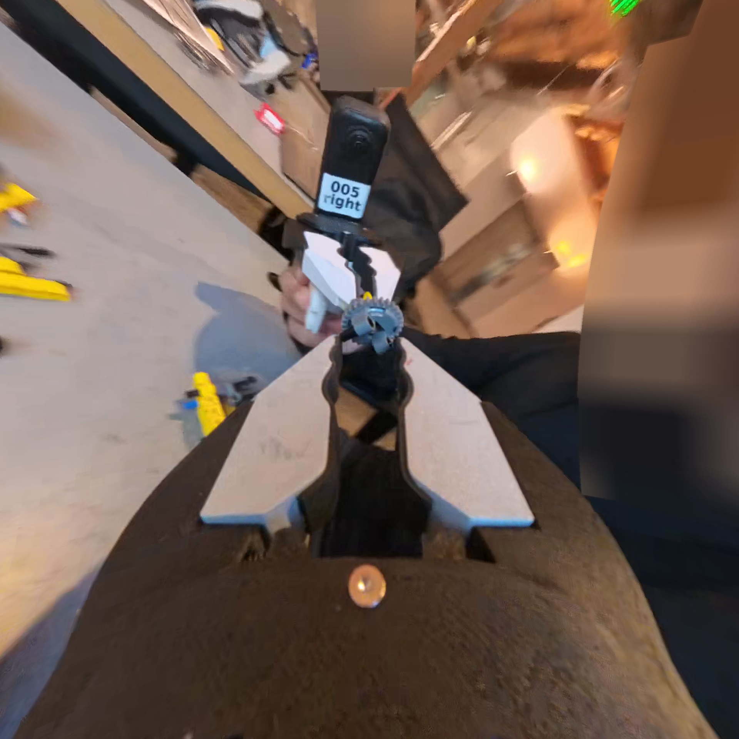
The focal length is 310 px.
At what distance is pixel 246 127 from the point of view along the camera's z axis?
0.399m

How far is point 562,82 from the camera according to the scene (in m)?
4.131

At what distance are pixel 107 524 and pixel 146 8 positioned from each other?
0.537 m

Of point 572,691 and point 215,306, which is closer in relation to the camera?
point 572,691

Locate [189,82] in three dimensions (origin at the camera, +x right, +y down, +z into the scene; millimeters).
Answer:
(-191, -305, 330)

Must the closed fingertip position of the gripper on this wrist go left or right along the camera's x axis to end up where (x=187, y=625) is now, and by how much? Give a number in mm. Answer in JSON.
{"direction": "left", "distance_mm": 26}

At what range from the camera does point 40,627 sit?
0.392 feet

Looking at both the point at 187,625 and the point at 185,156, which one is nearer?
the point at 187,625

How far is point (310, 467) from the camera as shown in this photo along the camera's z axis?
0.074 m

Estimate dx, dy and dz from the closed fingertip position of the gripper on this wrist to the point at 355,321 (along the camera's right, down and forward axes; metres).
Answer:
(-0.006, -0.007, -0.012)

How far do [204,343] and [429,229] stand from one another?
0.871 metres

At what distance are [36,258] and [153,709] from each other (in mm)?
263

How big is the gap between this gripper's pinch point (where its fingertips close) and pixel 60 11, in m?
0.463

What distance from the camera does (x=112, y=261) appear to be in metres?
0.235

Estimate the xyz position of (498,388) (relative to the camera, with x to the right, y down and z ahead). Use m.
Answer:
(0.160, 0.024, 0.384)

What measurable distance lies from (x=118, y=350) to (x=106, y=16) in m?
0.338

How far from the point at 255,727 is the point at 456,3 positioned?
739.7 centimetres

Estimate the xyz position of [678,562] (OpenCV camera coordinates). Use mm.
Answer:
(220, 137, 220)

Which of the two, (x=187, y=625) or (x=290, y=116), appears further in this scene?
(x=290, y=116)

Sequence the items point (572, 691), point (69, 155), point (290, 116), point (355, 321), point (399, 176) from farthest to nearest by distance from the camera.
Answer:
point (399, 176) > point (290, 116) > point (69, 155) > point (355, 321) > point (572, 691)

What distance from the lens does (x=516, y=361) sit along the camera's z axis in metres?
0.404

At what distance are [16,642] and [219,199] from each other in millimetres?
2061

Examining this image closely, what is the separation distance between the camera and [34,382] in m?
0.160

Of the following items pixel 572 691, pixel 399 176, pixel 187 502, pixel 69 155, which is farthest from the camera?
pixel 399 176

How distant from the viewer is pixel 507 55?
4519 mm

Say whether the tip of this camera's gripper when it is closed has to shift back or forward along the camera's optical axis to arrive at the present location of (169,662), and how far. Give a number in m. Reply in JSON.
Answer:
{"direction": "back", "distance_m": 0.110}

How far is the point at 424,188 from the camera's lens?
1157 mm
